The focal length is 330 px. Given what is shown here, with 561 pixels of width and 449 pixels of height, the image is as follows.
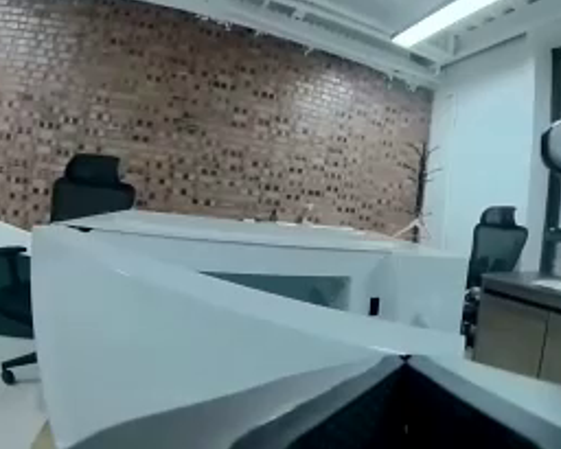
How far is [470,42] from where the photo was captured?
2.55 metres

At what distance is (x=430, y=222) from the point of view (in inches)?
125.57

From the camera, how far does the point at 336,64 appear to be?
3016 mm

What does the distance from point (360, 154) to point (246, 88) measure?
1.22 m

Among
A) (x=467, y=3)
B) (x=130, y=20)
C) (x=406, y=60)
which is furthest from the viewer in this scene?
(x=406, y=60)

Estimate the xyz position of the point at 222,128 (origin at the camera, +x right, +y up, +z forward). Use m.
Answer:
(-0.503, 0.785, 2.827)

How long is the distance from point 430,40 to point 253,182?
7.204 ft

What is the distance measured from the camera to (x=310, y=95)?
9.753 feet

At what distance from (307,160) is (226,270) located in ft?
9.01

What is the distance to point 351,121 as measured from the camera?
309.3 centimetres

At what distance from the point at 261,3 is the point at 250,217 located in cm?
191.5

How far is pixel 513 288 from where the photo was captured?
1.22m

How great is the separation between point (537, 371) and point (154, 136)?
2956 mm

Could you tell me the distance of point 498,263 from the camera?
200.3 centimetres

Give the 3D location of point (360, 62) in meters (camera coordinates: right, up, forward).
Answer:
(0.712, 1.639, 3.059)

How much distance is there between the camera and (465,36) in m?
2.59

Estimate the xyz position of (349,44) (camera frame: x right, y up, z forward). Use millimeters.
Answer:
(563, 1736, 2915)

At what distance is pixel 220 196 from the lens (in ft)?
9.45

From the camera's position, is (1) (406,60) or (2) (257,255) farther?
(1) (406,60)

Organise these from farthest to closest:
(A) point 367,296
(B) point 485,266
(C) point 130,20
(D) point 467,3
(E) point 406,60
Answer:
1. (E) point 406,60
2. (C) point 130,20
3. (B) point 485,266
4. (D) point 467,3
5. (A) point 367,296

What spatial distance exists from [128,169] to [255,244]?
8.626 ft

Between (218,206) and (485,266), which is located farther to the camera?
(218,206)

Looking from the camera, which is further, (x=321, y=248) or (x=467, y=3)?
(x=467, y=3)
